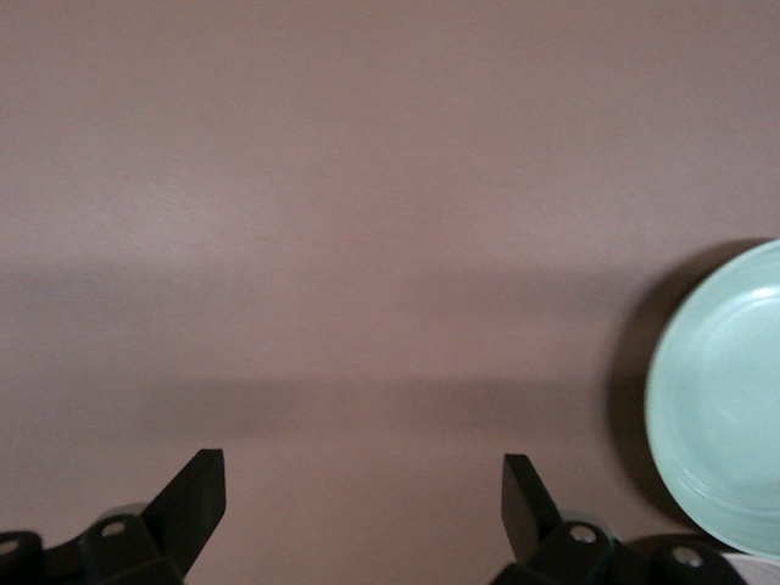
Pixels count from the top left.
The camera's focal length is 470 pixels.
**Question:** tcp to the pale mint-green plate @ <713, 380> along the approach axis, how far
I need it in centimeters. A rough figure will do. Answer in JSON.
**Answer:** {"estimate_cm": 13}

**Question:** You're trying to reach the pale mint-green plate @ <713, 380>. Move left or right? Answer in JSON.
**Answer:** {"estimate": "right"}

